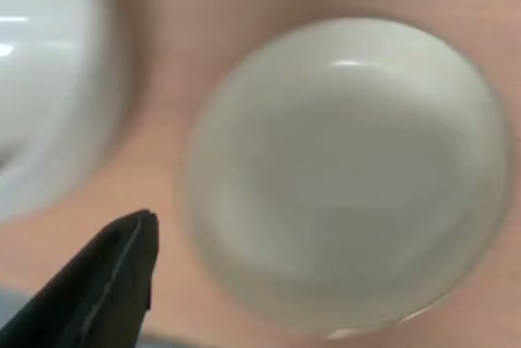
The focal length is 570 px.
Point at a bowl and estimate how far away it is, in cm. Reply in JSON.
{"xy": [348, 179], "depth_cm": 27.5}
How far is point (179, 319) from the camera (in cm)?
26.6
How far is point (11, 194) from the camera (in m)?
0.256
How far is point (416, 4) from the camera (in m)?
0.306
